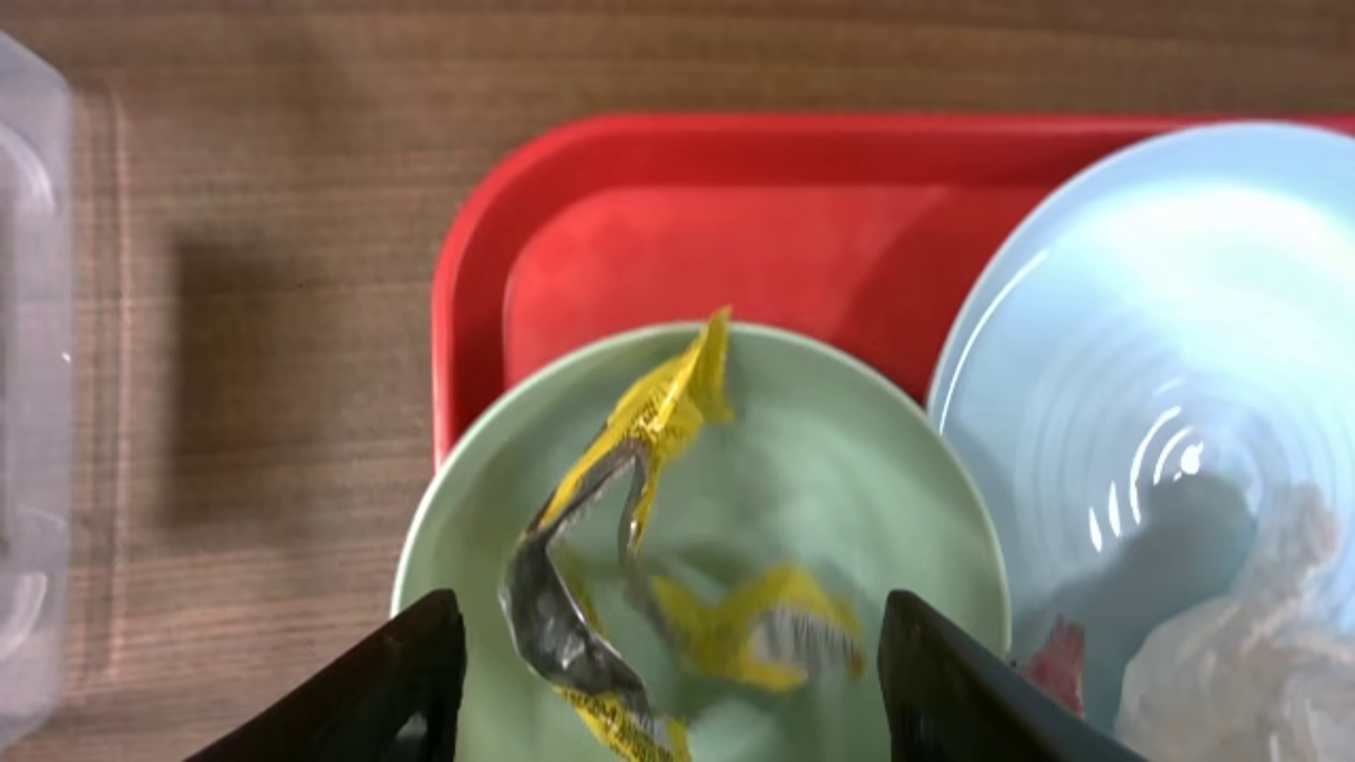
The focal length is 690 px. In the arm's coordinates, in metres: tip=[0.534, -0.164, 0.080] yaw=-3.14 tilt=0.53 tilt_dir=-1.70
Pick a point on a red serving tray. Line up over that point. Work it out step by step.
Red serving tray: at (820, 221)
Where the gripper would land: (649, 540)
Offset right in the image ≈ 0.045 m
Offset up in the image ≈ 0.083 m
Image right, in the arm's axes = (cos(yaw), sin(yaw)) = (cos(-3.14), sin(-3.14)) = (-1.000, -0.002)
Image up, in the arm's axes = (-sin(yaw), cos(yaw)) = (0.002, -1.000)
Move = offset right * image right + offset up * image up = 0.045 * (-1.000, -0.002) + 0.083 * (0.002, -1.000) = (-0.045, -0.083) m
Target = tip + move = (0.534, -0.164) + (-0.045, -0.083) = (0.489, -0.247) m
Length of the move = sqrt((-0.045)^2 + (-0.083)^2) = 0.094 m
Lined up to begin with (within 0.02 m)? 0.094 >= 0.02, so no
